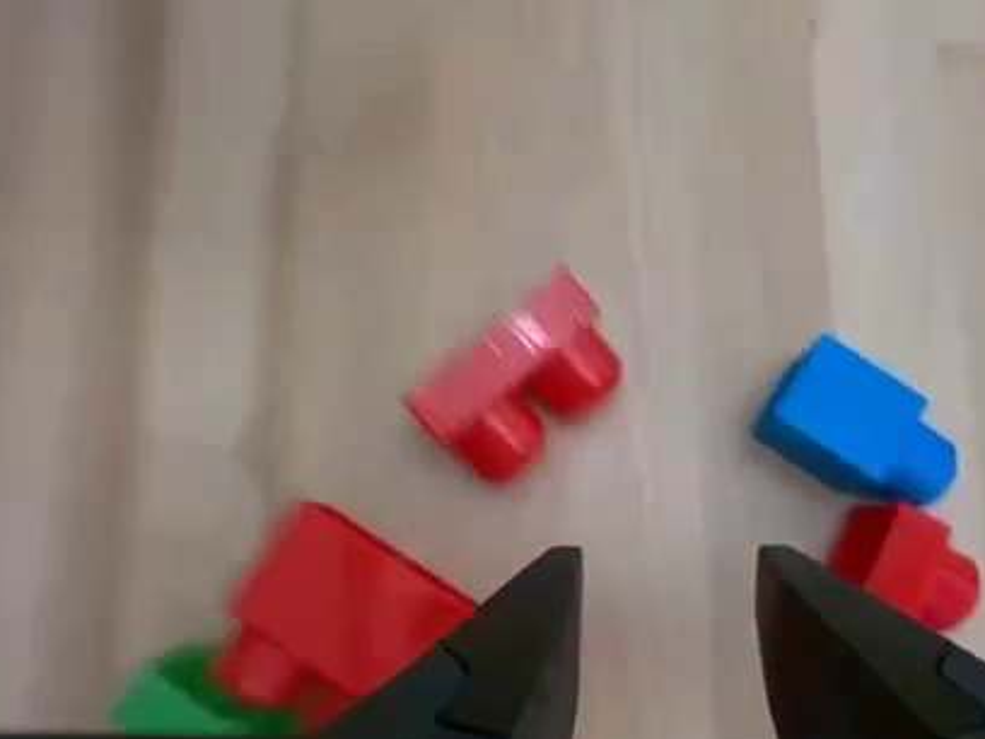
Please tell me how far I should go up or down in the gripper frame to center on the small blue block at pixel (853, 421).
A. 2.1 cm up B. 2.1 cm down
B
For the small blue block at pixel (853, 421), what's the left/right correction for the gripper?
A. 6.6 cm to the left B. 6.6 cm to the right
B
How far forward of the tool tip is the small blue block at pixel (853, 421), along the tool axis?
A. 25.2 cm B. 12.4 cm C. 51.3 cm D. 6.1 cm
B
